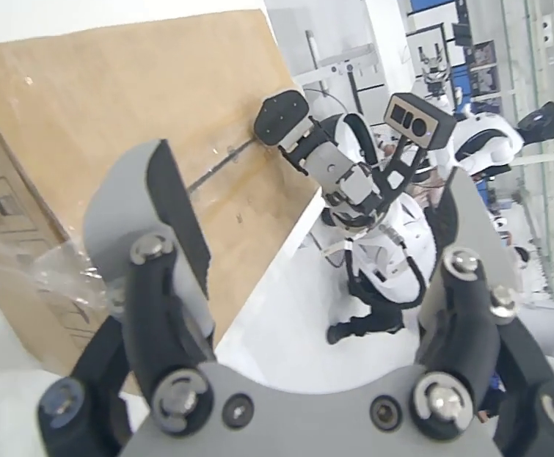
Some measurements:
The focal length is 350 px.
Along the viewing direction, how far away is point (226, 287)?
=> 0.30m
Point (231, 100) closer than 0.55m to the lens?
=> Yes
Which is nearer to the camera, would you say: point (352, 79) or point (317, 331)?
=> Point (317, 331)
Under 7m from the camera, point (458, 42)?
=> Yes
